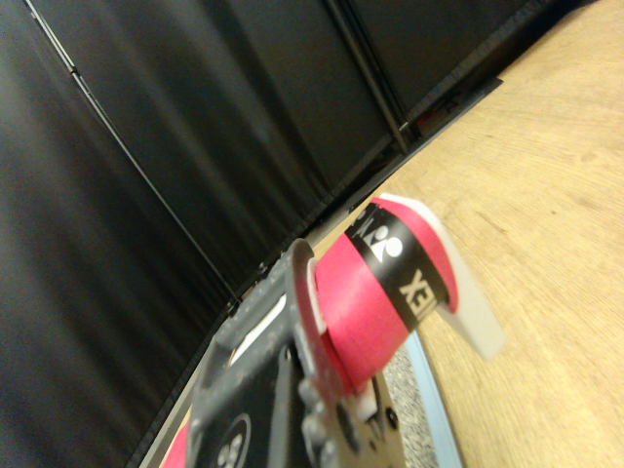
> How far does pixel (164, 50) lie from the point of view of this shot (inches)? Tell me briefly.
In this image, the depth of pixel (164, 50) is roughly 22.7 in.
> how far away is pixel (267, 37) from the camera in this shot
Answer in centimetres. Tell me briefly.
In camera coordinates, pixel (267, 37) has a depth of 57.8 cm.
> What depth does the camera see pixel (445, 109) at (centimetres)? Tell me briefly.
Pixel (445, 109) sits 62.2 cm from the camera.
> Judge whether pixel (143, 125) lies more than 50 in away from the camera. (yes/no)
No
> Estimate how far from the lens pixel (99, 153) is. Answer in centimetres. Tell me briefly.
Looking through the camera, pixel (99, 153) is about 60.7 cm away.
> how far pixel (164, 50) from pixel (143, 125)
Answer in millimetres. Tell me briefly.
The actual distance between pixel (164, 50) and pixel (143, 125) is close to 154 mm.
